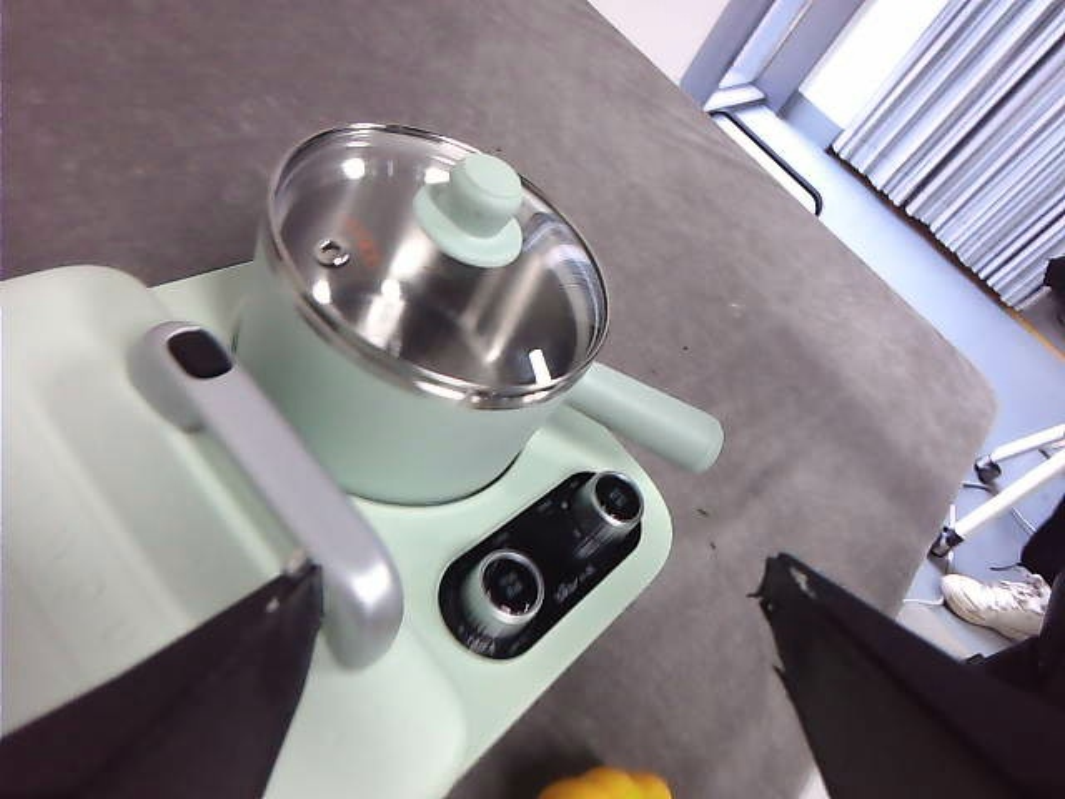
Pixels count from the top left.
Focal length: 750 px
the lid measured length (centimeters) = 15.1
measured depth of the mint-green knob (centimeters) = 30.5
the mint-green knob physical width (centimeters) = 4.2
